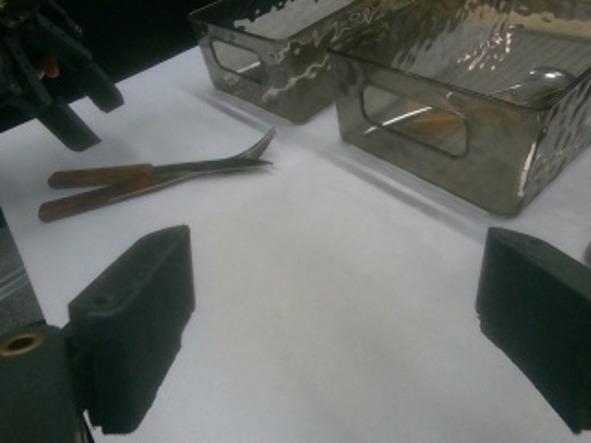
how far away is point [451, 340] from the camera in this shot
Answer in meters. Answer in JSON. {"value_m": 0.196}
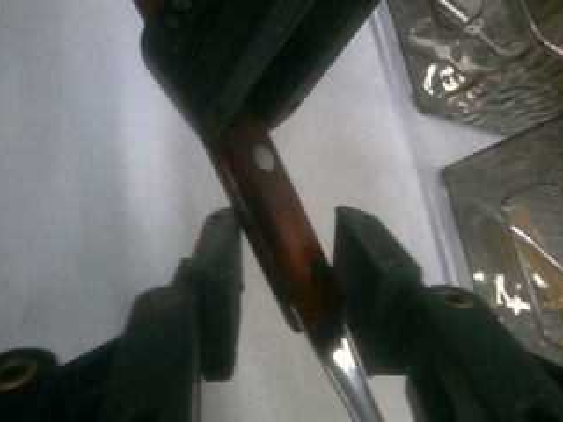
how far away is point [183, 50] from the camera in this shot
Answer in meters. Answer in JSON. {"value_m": 0.069}
